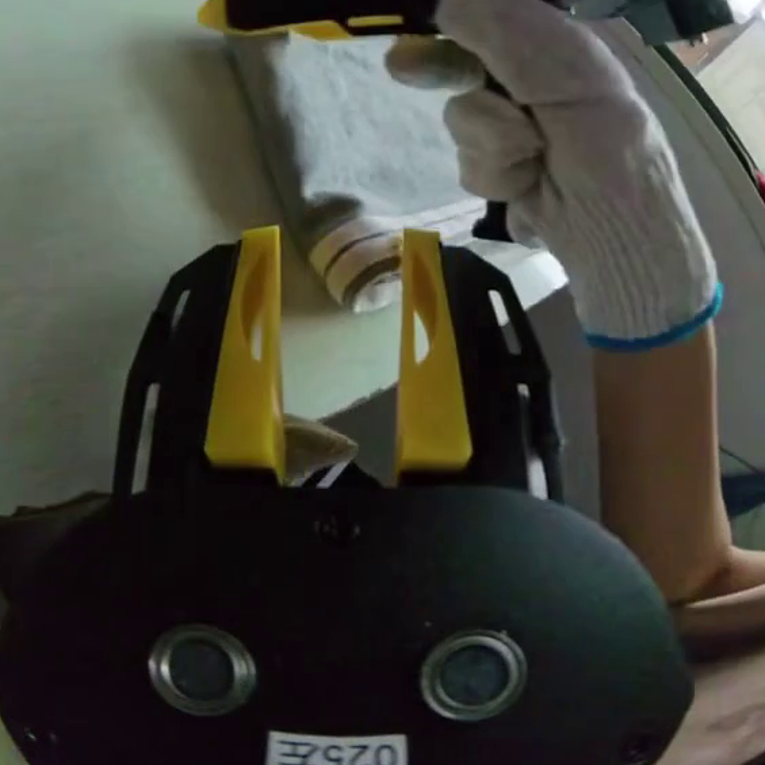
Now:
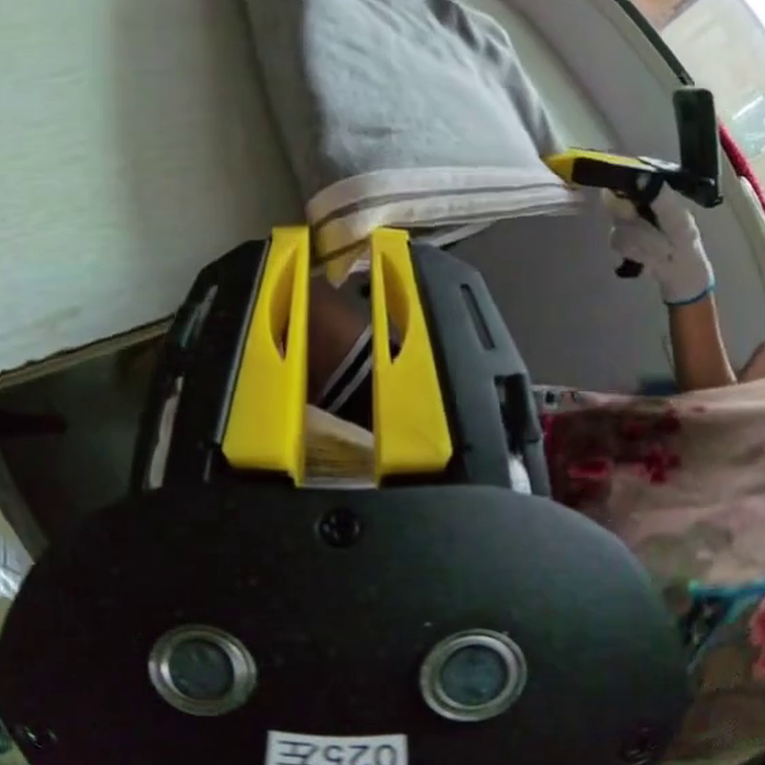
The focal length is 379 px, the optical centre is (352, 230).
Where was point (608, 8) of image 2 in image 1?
[641, 52]
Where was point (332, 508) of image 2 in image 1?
on the gripper
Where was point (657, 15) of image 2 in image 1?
[693, 59]
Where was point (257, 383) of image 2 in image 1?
moved
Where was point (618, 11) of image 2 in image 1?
[653, 59]
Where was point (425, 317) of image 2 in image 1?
moved
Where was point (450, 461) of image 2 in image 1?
on the gripper
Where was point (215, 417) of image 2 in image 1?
on the gripper
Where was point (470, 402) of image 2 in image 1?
on the gripper
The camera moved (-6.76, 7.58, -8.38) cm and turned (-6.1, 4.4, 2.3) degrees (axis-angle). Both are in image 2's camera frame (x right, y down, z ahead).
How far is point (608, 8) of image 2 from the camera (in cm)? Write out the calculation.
Match in image 1: (641, 52)
Lens distortion: too large to triangulate
Depth by eye ≈ 66.4 cm
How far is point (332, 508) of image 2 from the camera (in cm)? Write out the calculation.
Match in image 1: it moves with the camera, so can't triangulate
Depth by eye ≈ 4.7 cm
